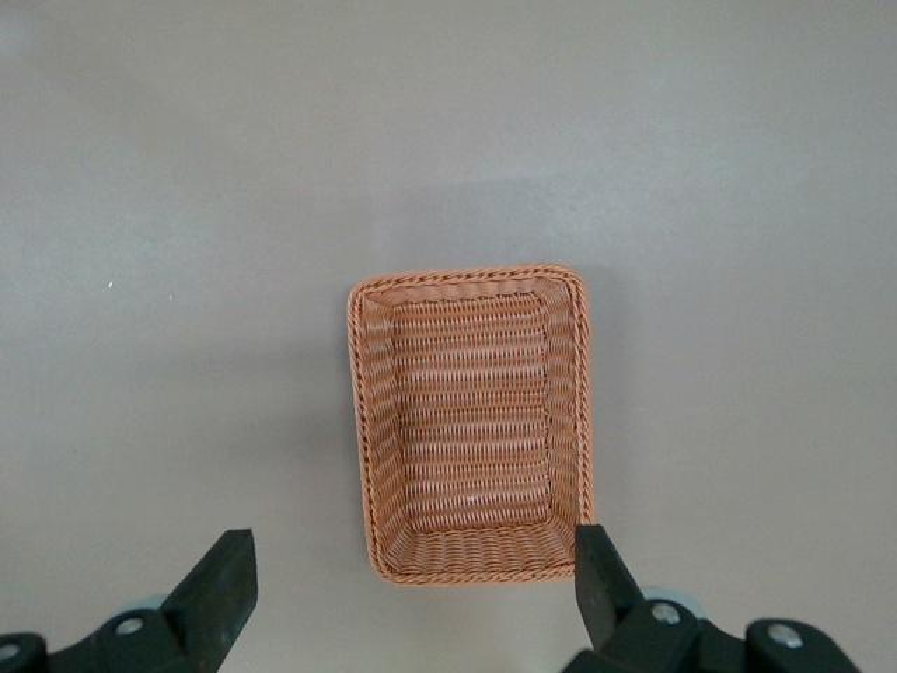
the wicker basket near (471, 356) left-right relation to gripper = right
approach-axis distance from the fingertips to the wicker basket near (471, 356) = 440 millimeters
